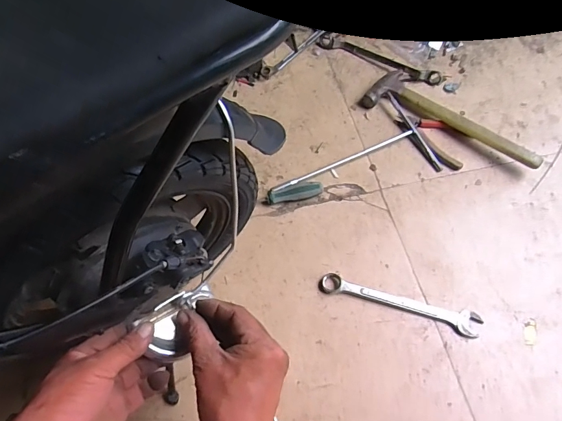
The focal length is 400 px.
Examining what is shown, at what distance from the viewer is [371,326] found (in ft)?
1.986

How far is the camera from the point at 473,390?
1.885 ft

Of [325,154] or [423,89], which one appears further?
[423,89]

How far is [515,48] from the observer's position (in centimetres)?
87.0

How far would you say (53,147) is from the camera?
0.590ft

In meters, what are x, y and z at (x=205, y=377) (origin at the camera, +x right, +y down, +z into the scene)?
(-0.066, 0.147, 0.348)

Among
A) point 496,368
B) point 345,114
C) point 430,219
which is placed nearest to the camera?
point 496,368

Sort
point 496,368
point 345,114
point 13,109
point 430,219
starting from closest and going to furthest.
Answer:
point 13,109, point 496,368, point 430,219, point 345,114

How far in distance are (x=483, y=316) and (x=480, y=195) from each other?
21.5 cm

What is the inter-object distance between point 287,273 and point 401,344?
19.8 centimetres

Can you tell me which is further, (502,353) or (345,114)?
(345,114)

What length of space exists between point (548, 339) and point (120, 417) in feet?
1.954

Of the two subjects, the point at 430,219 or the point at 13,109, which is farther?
the point at 430,219

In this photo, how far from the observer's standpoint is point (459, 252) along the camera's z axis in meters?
0.662

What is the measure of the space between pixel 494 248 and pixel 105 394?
1.991 feet

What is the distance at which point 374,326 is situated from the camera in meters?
0.606

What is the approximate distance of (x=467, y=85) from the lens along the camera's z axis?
822mm

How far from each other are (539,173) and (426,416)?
47.0 centimetres

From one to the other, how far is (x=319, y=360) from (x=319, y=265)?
144 millimetres

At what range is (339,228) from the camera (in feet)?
2.216

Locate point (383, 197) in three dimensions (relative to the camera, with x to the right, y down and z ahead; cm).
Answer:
(17.9, -2.2, 70.5)

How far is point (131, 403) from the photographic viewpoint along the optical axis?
39.1 centimetres

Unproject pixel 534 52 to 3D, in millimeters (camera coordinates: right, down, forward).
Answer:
(537, -335, 868)
